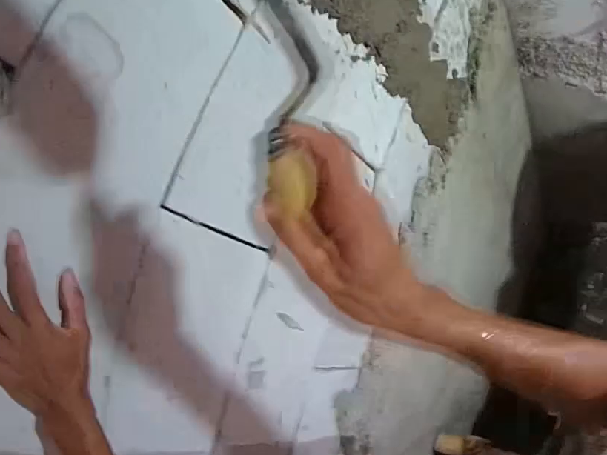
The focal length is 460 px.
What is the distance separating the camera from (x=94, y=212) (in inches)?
15.85

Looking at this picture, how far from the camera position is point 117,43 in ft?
1.222

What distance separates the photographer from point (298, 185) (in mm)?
266

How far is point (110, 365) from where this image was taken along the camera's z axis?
0.453 metres

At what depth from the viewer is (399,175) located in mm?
866

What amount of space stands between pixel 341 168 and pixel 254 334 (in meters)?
0.437

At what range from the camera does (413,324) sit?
0.283 metres

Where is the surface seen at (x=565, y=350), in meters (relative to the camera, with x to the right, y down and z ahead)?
(0.188, 0.101, 0.295)

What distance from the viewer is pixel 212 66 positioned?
1.534 ft

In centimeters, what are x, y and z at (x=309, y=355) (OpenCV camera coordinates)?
(0.1, 21.8, 76.5)

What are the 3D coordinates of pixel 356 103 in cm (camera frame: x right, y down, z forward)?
(8.1, -19.3, 69.4)

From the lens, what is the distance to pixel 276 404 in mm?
715

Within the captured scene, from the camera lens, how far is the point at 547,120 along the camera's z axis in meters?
1.530
